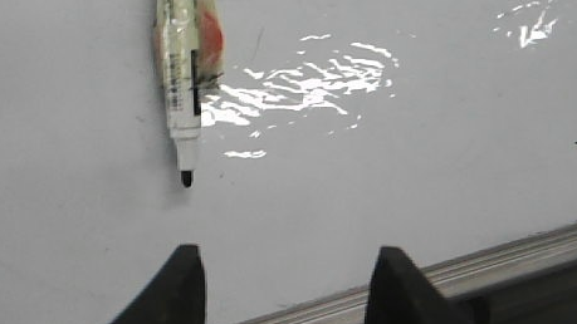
| tool tip to the uncapped black-tipped marker along axis (cm) | 15 |
| the uncapped black-tipped marker horizontal side vs hand | left |
